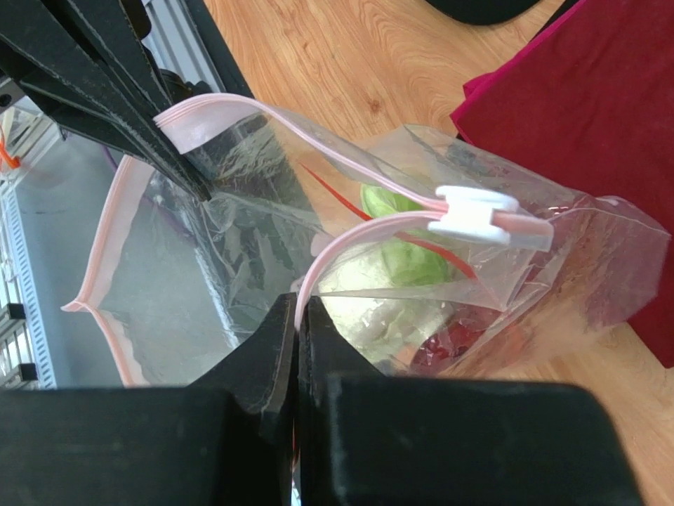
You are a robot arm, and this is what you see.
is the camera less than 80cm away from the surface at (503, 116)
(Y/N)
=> Y.
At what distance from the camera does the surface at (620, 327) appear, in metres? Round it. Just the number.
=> 0.37
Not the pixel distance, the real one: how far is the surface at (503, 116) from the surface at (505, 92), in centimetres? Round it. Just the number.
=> 2
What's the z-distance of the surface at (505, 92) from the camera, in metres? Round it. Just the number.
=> 0.38
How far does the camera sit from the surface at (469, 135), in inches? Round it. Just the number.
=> 16
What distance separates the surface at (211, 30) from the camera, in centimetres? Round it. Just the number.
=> 62
